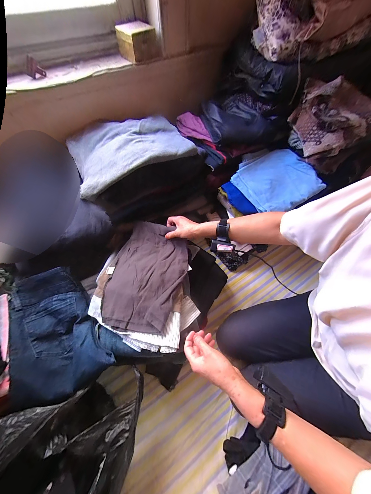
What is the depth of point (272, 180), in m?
0.605
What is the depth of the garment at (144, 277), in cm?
52.1
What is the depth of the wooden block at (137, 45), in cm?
56.4
